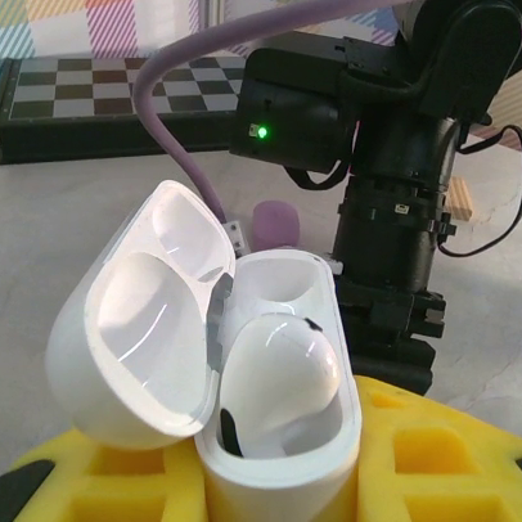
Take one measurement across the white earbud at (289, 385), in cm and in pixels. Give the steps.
Actual size ≈ 1.4 cm
Edge pixels: (221, 385), (338, 385)
Apparent size = 338 − 221 = 117 px
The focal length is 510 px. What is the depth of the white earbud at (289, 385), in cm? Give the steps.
Distance from the camera = focal length × actual size / apparent size = 510 × 1.4 / 117 = 6.1 cm
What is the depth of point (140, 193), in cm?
48.9
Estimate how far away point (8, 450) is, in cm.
28.1
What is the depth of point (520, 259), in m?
0.466
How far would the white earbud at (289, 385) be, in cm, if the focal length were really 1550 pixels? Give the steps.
Distance from the camera = focal length × actual size / apparent size = 1550 × 1.4 / 117 = 18.5 cm
